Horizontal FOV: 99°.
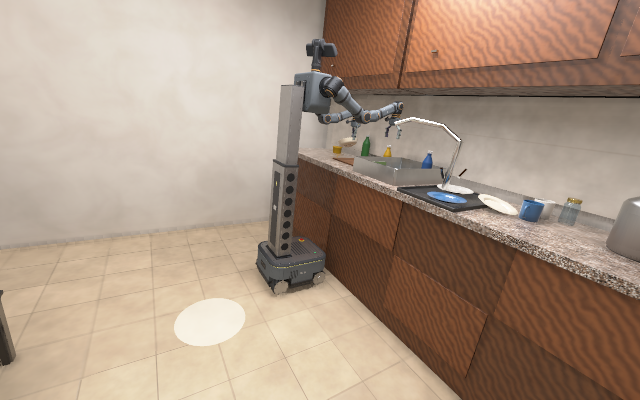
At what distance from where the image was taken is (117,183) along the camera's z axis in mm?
2412

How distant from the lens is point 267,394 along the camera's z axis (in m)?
1.304

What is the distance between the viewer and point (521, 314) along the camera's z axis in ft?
3.700

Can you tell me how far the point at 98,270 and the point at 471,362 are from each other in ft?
8.186

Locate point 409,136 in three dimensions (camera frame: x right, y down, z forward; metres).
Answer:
(0.740, -0.525, 2.279)

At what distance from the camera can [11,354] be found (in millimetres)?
1305

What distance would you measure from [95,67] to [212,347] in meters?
2.226

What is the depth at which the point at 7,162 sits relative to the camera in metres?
2.025

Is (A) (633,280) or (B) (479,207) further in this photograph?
(B) (479,207)

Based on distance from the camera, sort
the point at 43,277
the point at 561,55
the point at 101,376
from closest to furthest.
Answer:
the point at 561,55 → the point at 101,376 → the point at 43,277

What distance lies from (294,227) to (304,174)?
1.996 feet

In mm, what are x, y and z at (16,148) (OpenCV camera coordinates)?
(-2232, -379, 2026)

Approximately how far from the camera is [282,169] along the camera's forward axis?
1.834m

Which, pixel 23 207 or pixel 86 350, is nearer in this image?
pixel 86 350

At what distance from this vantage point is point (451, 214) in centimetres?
134.2

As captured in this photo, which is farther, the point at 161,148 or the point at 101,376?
the point at 161,148

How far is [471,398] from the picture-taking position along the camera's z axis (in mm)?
1346

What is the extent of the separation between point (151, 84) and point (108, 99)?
0.341m

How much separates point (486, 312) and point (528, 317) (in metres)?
0.175

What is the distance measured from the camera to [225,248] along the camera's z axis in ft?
8.406

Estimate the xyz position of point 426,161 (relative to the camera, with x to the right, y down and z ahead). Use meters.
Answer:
(0.752, -0.272, 1.945)

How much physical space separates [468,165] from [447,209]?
700 mm

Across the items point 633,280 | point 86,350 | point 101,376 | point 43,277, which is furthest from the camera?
point 43,277
